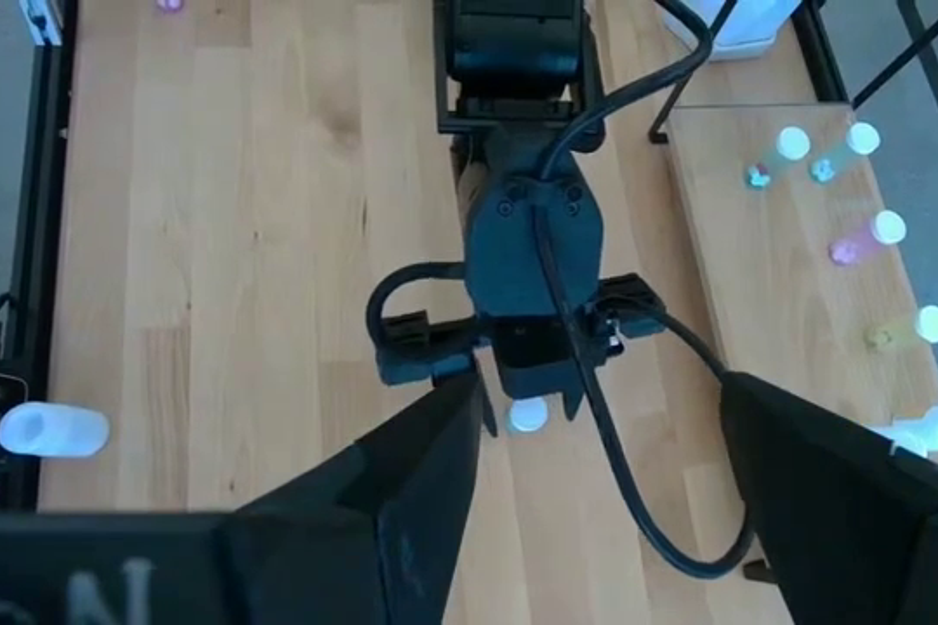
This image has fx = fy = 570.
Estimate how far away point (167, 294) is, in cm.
44.2
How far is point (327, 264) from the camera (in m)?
0.469
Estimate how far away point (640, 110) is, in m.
0.566
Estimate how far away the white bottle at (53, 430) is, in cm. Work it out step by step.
Actual span ≈ 3.2 cm
Edges: (52, 454), (55, 404)
Span in the image = √((55 − 52)² + (454 − 404)²) = 50 px
Distance from the camera = focal length × actual span ÷ span in the image = 570 × 3.2 ÷ 50 = 36.5 cm
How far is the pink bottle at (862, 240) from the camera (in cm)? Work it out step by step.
Actual span ≈ 6.2 cm
Edges: (831, 257), (901, 220)
Span in the image = √((901 − 831)² + (257 − 220)²) = 79 px
Distance from the camera = focal length × actual span ÷ span in the image = 570 × 6.2 ÷ 79 = 44.7 cm
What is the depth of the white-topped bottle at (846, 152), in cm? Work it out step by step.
Actual span ≈ 6.4 cm
Edges: (817, 181), (873, 127)
Span in the image = √((873 − 817)² + (181 − 127)²) = 78 px
Distance from the camera = focal length × actual span ÷ span in the image = 570 × 6.4 ÷ 78 = 46.8 cm
